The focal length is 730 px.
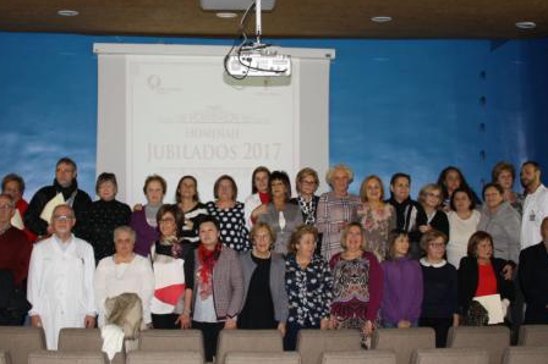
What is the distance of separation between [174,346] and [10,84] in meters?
5.64

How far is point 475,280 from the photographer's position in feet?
19.1

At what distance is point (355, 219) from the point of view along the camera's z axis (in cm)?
623

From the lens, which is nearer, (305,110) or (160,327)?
(160,327)

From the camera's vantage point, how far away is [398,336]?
14.0 feet

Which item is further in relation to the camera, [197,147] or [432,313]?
[197,147]

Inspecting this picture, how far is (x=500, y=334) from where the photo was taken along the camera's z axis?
443cm

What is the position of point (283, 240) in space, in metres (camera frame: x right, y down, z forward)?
(0.08, 0.49, 6.19)

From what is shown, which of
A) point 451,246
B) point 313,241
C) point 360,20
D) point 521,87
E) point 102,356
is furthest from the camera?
point 521,87

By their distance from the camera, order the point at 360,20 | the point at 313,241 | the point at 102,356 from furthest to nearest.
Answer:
the point at 360,20, the point at 313,241, the point at 102,356

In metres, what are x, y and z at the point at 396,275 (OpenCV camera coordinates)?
(0.92, 0.70, 5.57)

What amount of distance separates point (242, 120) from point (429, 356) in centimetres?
547

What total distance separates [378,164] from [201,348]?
5.74 meters

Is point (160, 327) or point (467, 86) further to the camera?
point (467, 86)

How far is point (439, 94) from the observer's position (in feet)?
31.2

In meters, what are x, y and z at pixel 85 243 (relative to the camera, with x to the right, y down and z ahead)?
(-1.42, 0.47, 5.43)

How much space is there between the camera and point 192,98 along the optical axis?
866 cm

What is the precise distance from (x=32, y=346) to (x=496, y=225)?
4.32 m

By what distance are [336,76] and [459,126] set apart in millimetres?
1705

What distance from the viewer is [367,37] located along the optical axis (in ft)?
30.2

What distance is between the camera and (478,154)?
956 centimetres

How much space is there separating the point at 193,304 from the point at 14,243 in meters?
1.47

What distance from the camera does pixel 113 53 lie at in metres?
8.48
